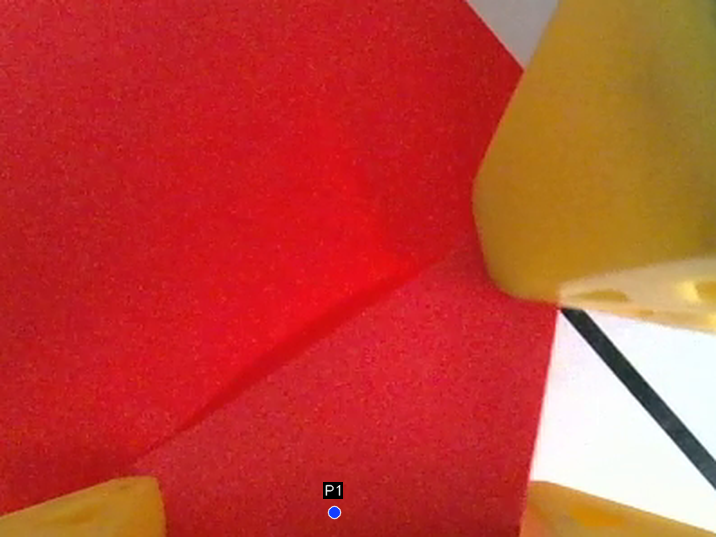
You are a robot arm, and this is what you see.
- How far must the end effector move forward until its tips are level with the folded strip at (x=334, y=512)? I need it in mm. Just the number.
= 9
